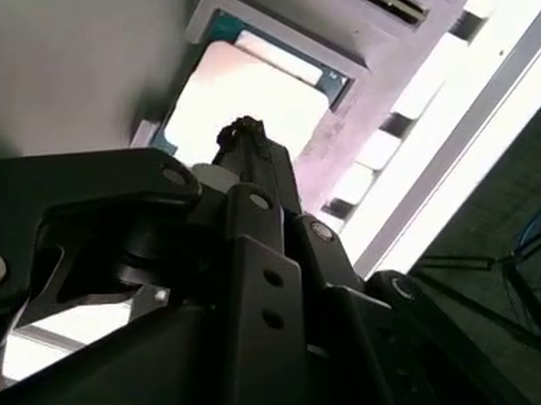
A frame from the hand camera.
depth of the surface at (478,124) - 0.213 metres
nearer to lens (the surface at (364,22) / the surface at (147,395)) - the surface at (147,395)
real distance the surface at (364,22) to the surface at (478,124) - 0.061 metres
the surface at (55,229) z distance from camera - 0.092 metres
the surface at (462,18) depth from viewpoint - 0.194 metres
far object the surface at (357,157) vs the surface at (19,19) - the surface at (357,157)
